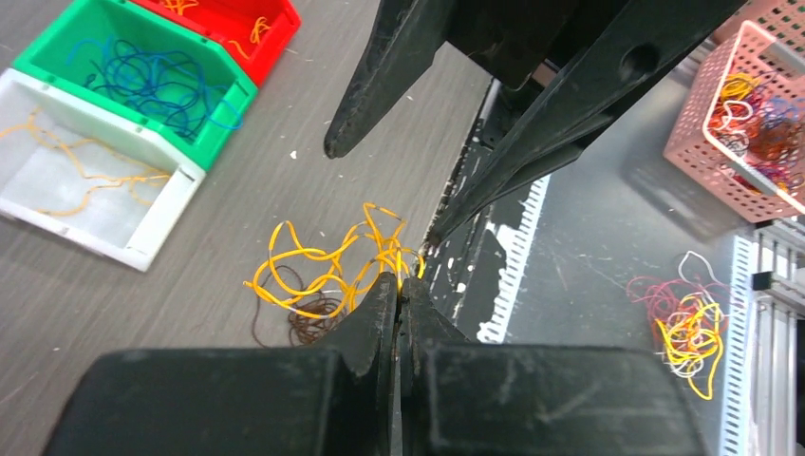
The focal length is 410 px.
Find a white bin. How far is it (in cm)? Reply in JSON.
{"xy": [121, 225], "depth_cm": 43.0}
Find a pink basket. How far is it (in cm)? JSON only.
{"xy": [753, 54], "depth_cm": 71.8}
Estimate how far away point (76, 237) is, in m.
0.35
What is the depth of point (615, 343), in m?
0.54
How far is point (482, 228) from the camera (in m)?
0.54
